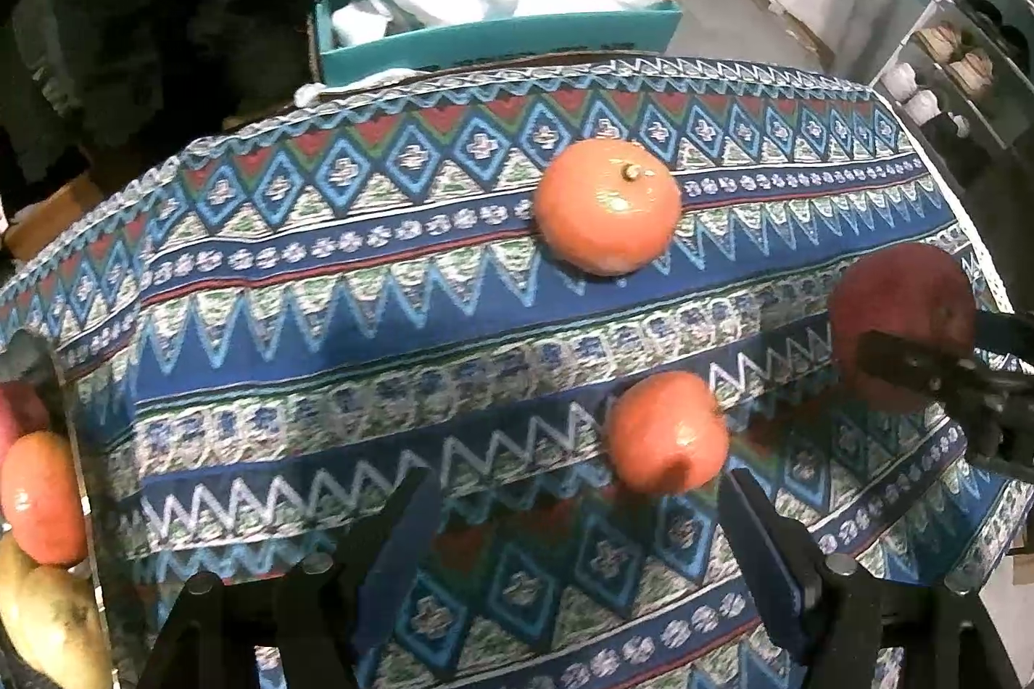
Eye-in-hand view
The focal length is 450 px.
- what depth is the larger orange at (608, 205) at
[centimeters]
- 16.6cm.
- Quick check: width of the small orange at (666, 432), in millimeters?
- 44mm.
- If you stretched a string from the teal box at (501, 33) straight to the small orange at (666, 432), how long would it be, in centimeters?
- 34.3cm.
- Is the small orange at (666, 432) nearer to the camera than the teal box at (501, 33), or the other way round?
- The small orange.
